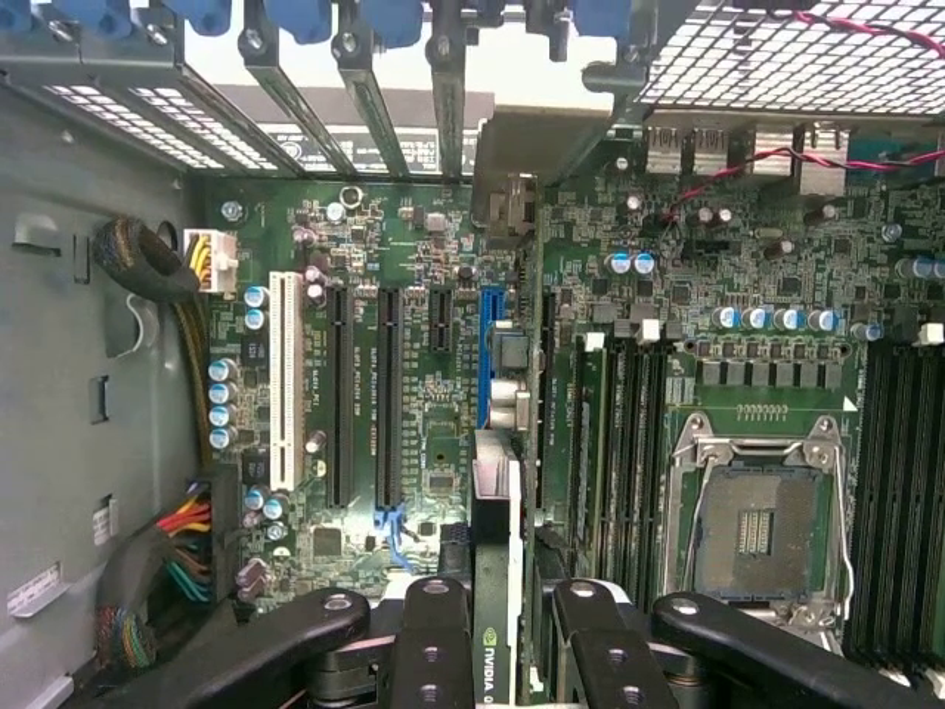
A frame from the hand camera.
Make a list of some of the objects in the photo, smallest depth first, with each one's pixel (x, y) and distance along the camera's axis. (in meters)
- multicolored wire bundle: [837, 24]; 0.124 m
- multicolored wire bundle: [123, 637]; 0.175 m
- multicolored wire bundle: [198, 254]; 0.207 m
- multicolored wire bundle: [188, 526]; 0.208 m
- white power connector: [223, 245]; 0.219 m
- white PCI slot: [285, 288]; 0.223 m
- black RAM slot: [440, 333]; 0.230 m
- black PCIe slot: [390, 303]; 0.230 m
- black PCIe slot: [550, 302]; 0.232 m
- blue PCIe slot: [492, 300]; 0.233 m
- black PCIe slot: [645, 371]; 0.240 m
- black RAM slot: [340, 473]; 0.240 m
- green computer motherboard: [700, 399]; 0.243 m
- black RAM slot: [898, 531]; 0.249 m

